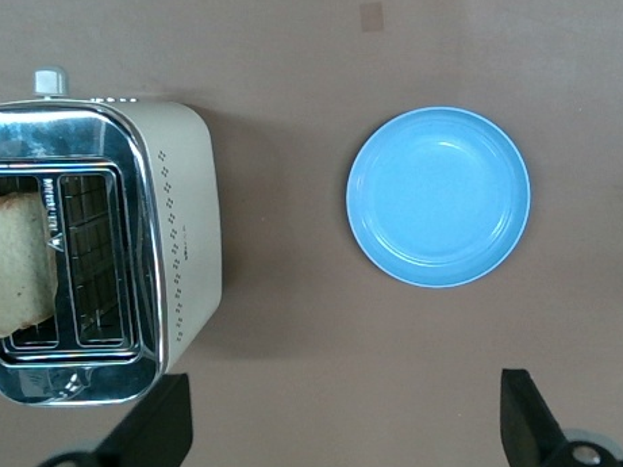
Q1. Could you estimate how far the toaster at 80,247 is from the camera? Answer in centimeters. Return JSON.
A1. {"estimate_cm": 42.6}

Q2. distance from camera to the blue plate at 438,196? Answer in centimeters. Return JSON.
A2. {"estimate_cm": 58.2}

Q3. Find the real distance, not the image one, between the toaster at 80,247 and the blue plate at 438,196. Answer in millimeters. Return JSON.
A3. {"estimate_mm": 348}

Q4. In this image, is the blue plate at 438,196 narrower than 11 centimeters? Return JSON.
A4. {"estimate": false}

